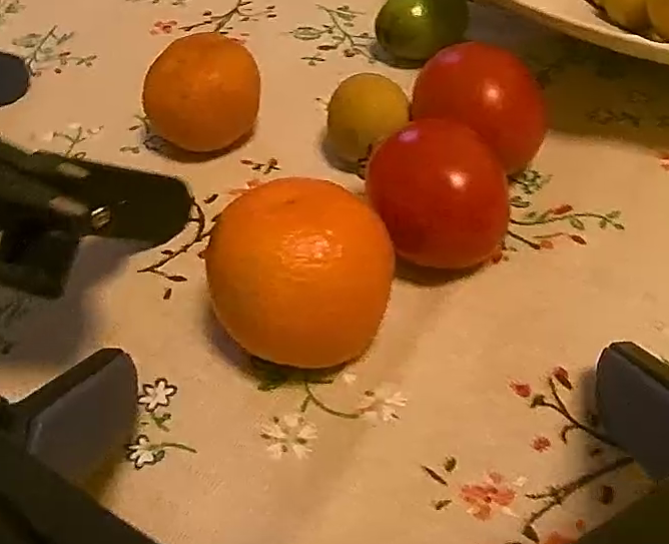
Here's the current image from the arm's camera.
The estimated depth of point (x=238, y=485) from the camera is 149 mm.
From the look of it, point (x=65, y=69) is 266 mm from the camera.
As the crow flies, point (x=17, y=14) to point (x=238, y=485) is 252 mm.
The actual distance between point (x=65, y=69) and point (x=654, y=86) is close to 215 mm.
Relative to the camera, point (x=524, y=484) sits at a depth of 141 mm.
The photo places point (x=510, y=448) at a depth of 148 mm.
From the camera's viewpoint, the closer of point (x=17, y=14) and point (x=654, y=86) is point (x=654, y=86).
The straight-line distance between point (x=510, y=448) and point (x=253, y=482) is 53 mm.
